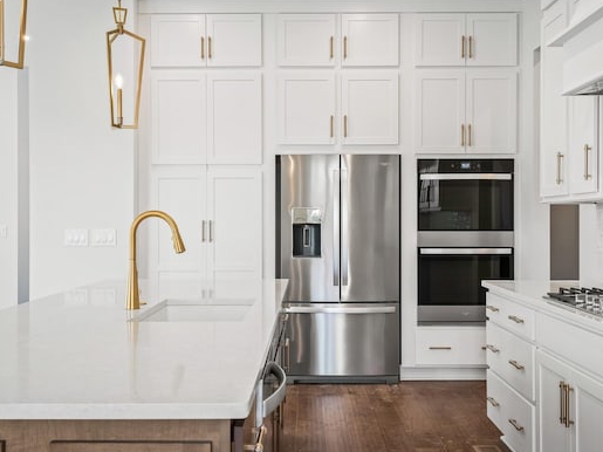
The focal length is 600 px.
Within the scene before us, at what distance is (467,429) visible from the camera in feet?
11.2

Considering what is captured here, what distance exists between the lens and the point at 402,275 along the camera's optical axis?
176 inches

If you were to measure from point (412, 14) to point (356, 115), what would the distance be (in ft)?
2.84

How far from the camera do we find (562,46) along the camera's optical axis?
2.67m

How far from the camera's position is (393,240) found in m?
4.39

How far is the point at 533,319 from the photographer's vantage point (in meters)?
2.57

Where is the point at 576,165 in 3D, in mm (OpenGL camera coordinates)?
(1298, 284, -2753)

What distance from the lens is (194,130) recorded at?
4.46m

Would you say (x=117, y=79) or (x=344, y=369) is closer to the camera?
(x=117, y=79)

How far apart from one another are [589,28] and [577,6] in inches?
12.3

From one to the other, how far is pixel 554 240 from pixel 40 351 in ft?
12.8

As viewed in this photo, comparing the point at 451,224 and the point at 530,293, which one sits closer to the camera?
the point at 530,293

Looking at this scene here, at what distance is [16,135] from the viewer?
16.8 ft

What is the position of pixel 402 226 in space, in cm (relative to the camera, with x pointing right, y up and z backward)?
(76, 0, -444)

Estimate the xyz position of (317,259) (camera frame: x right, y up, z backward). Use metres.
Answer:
(0.12, -0.25, -4.39)

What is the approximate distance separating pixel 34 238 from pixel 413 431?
3.01 metres

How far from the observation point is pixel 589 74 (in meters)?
2.28

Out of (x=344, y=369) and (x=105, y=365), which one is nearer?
(x=105, y=365)

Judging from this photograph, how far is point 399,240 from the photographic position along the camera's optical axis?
4.42 metres

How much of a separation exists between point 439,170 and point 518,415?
2.07m

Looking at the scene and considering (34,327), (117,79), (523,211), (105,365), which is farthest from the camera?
(523,211)

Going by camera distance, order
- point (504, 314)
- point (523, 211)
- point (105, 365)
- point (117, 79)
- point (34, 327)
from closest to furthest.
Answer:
point (105, 365)
point (34, 327)
point (117, 79)
point (504, 314)
point (523, 211)

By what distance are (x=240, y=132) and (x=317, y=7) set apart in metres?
1.10
